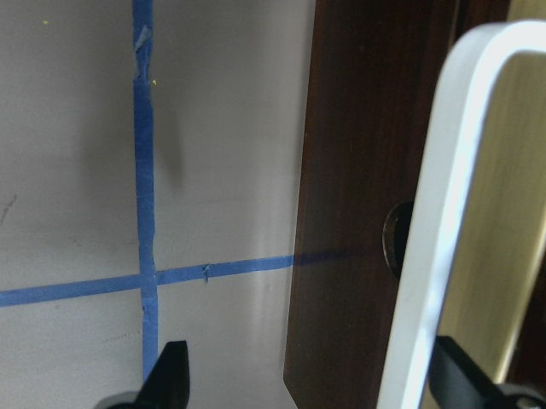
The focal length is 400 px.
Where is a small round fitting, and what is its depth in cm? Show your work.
Position in the image: (393, 250)
Edge pixels: (389, 267), (400, 204)
Size in pixels = √((400 - 389)² + (267 - 204)²) = 64 px
Actual size ≈ 3.1 cm
Distance from the camera = focal length · actual size / size in pixels = 400 · 3.1 / 64 = 19.4 cm
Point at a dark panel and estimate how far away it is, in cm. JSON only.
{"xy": [357, 170], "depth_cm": 20.7}
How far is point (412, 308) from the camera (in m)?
0.13
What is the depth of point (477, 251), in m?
0.14
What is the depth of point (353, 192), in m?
0.21
